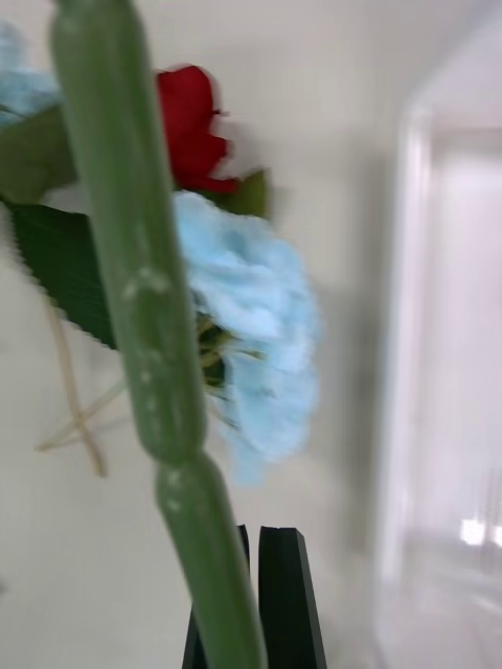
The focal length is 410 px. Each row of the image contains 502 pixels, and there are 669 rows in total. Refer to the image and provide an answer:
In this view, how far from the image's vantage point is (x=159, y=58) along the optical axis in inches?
11.42

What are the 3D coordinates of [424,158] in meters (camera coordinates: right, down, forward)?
(0.098, -0.098, 0.225)

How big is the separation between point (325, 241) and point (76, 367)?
0.733 feet

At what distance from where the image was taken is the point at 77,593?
0.373 meters

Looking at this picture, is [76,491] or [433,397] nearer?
[433,397]

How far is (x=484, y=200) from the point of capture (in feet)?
0.812

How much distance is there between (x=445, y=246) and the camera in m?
0.257

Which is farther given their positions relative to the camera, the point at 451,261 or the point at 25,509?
the point at 25,509

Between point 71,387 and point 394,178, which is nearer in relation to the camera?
point 394,178

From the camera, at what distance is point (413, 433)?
0.278 metres

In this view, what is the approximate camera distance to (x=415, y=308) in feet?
0.875

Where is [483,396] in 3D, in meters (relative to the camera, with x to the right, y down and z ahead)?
(0.153, 0.039, 0.262)

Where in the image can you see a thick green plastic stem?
(137, 315)

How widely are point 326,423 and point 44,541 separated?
0.938ft

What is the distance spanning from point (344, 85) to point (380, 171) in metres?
0.060

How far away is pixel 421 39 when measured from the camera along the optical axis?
9.78 inches

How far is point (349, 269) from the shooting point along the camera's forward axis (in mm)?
277

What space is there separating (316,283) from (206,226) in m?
0.104
